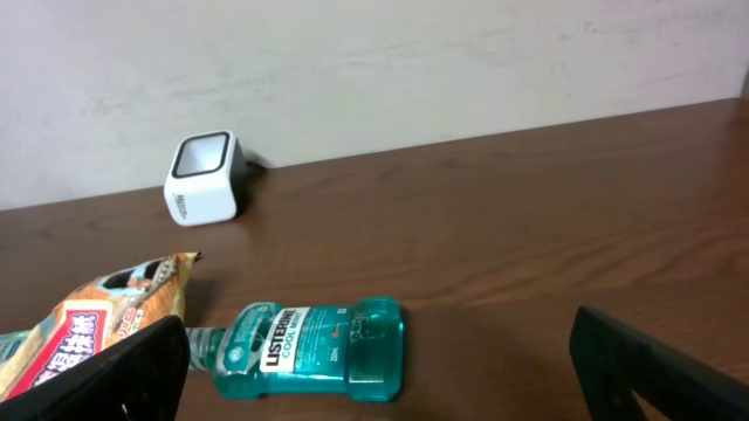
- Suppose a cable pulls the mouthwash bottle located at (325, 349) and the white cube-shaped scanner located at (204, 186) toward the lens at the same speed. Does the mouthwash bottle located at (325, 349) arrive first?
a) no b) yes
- b)
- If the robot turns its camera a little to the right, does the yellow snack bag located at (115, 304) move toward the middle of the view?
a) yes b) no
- b)
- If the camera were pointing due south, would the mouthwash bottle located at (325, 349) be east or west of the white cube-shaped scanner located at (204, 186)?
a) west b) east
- a)
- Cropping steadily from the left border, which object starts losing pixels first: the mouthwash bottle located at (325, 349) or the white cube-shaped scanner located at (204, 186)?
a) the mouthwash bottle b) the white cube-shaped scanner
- b)
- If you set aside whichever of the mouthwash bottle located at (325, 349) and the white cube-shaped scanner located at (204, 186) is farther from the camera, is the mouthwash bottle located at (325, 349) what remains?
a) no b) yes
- b)
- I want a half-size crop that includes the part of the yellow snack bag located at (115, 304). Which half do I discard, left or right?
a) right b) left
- a)
